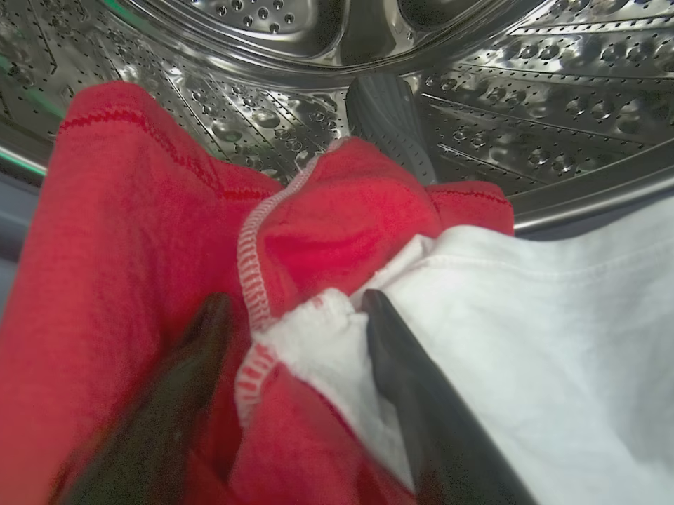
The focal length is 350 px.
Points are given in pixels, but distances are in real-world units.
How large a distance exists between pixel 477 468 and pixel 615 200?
126 millimetres

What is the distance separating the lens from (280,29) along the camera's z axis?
12.10 inches

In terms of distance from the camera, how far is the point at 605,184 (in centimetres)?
14.2

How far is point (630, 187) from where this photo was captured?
13.6 centimetres

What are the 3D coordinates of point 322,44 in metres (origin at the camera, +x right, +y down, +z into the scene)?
(-0.013, -0.202, 0.324)

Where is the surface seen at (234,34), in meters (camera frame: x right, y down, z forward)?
(-0.092, -0.199, 0.294)

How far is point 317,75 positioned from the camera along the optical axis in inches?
13.04

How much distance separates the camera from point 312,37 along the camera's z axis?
12.52 inches

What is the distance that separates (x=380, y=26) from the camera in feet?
1.046

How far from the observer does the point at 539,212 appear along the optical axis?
0.485 ft

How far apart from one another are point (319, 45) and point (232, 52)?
0.085 meters

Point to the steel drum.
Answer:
(478, 90)

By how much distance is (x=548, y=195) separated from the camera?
0.500 feet
